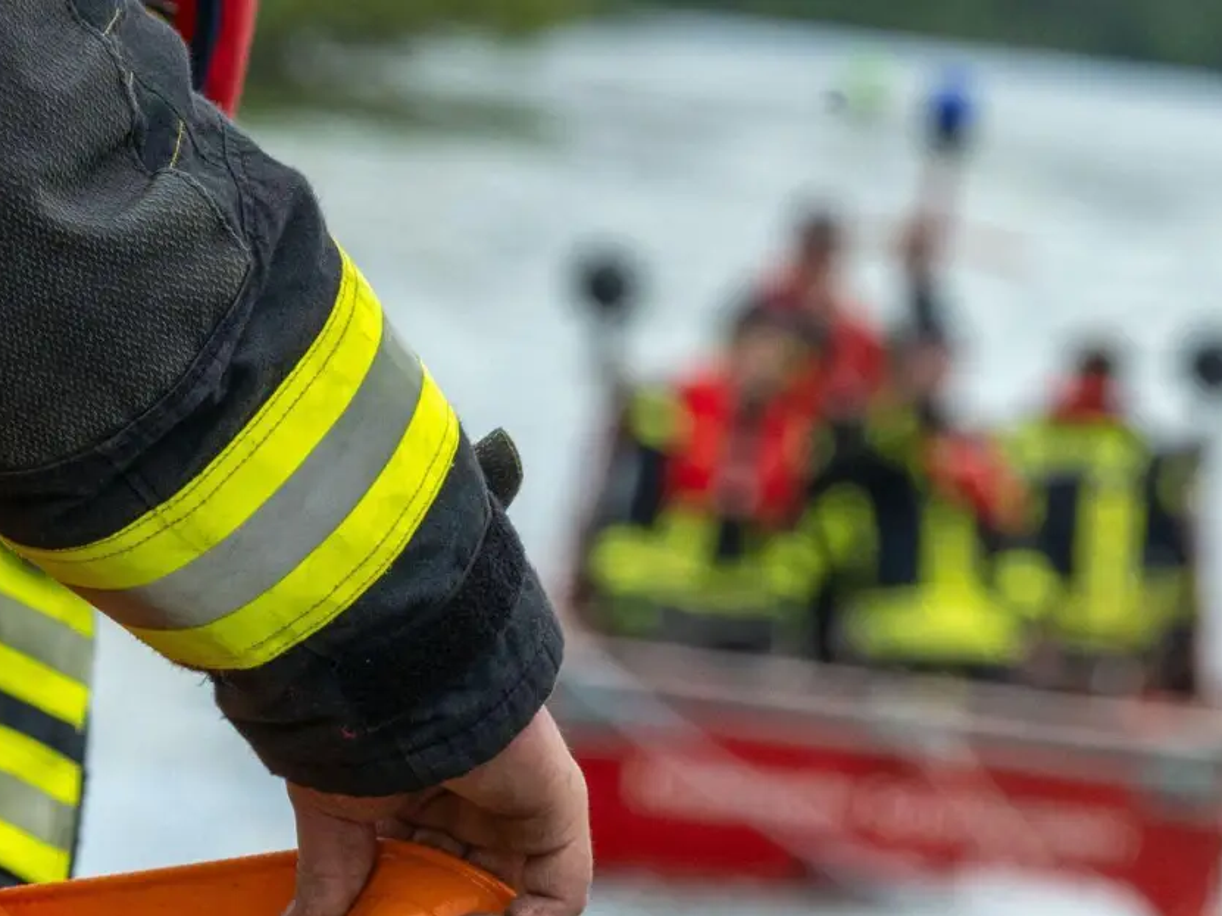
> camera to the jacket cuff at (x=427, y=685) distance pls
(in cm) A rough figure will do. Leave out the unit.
218
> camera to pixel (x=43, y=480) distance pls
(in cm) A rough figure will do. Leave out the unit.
209
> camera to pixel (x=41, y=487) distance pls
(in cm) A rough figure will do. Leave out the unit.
210
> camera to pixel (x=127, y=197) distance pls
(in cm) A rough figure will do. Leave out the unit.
208
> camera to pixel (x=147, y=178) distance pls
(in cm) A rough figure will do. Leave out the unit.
209
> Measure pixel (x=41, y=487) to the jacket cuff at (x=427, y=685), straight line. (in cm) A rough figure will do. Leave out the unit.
21
